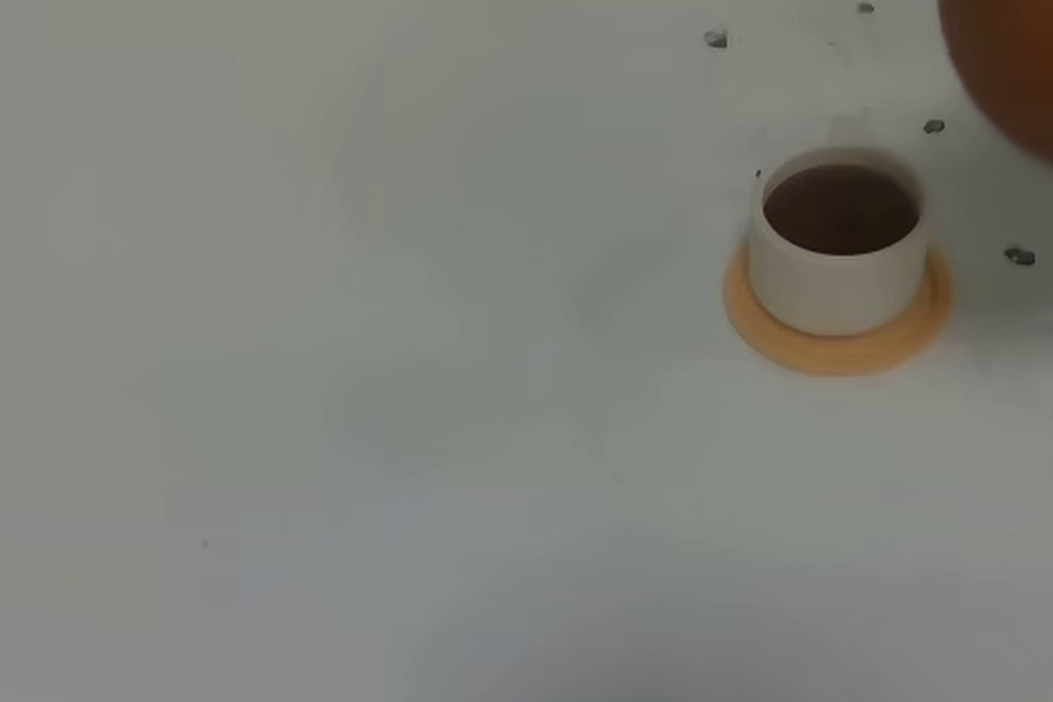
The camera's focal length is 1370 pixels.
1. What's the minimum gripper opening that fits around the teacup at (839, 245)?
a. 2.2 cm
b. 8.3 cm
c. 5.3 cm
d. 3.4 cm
c
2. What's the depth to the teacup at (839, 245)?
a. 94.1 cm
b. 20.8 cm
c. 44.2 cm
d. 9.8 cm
c
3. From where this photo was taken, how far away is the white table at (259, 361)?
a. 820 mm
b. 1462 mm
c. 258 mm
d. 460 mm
d
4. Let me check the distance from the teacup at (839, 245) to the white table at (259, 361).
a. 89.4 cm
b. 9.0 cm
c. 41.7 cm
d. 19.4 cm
d
